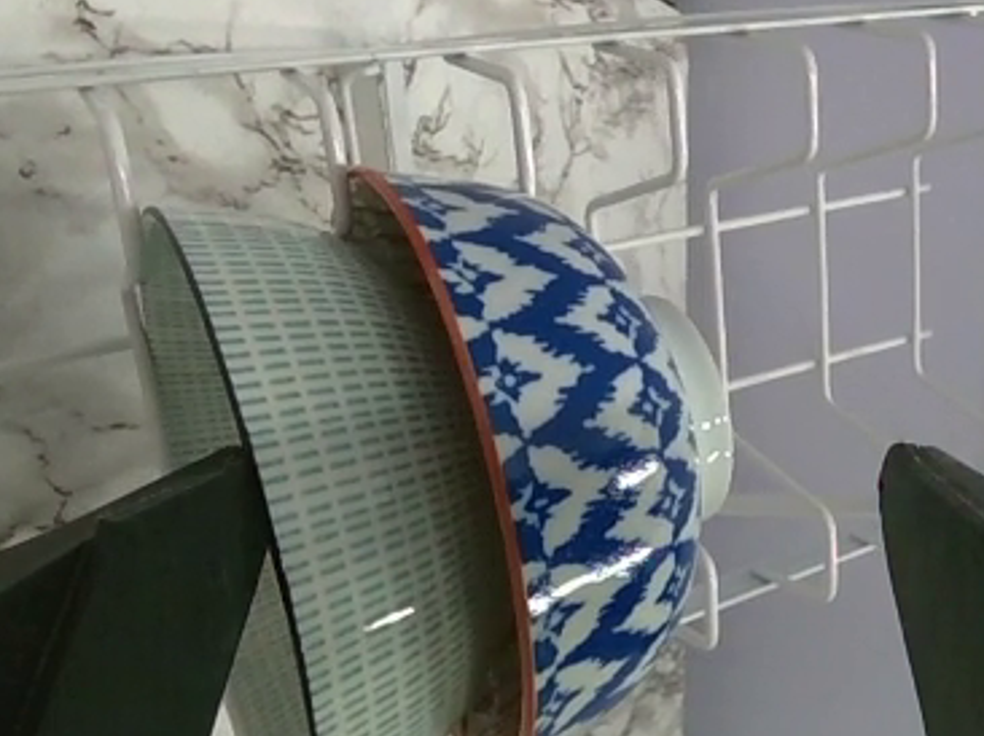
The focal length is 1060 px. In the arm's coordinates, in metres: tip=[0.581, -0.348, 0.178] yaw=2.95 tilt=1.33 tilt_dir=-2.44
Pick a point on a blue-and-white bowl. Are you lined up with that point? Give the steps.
Blue-and-white bowl: pixel (574, 388)
Going straight down, the gripper lands at: (536, 465)
Error right in the picture ≈ 0.009 m
Error up in the picture ≈ 0.011 m
Picture right, in the arm's axes = (cos(yaw), sin(yaw)) = (cos(2.95), sin(2.95)) = (-0.982, 0.190)
Picture up, in the arm's axes = (-sin(yaw), cos(yaw)) = (-0.190, -0.982)
Move = error right * picture right + error up * picture up = 0.009 * (-0.982, 0.190) + 0.011 * (-0.190, -0.982) = (-0.011, -0.009) m
New position = tip + move = (0.581, -0.348) + (-0.011, -0.009) = (0.570, -0.357) m
Length of the move = sqrt((-0.011)^2 + (-0.009)^2) = 0.014 m
Lined up (within 0.02 m)? 0.014 < 0.02, so yes
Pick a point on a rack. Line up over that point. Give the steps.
Rack: pixel (353, 87)
Going straight down, the gripper lands at: (536, 465)
Error right in the picture ≈ 0.157 m, ignoring height (the point only appears left of the landing spot because of the viewpoint)
Error up in the picture ≈ 0.097 m
Picture right, in the arm's axes = (cos(yaw), sin(yaw)) = (cos(2.95), sin(2.95)) = (-0.982, 0.190)
Picture up, in the arm's axes = (-sin(yaw), cos(yaw)) = (-0.190, -0.982)
Move = error right * picture right + error up * picture up = 0.157 * (-0.982, 0.190) + 0.097 * (-0.190, -0.982) = (-0.173, -0.065) m
New position = tip + move = (0.581, -0.348) + (-0.173, -0.065) = (0.408, -0.413) m
Length of the move = sqrt((-0.173)^2 + (-0.065)^2) = 0.185 m
Already lined up (within 0.02 m)? 0.185 >= 0.02, so no
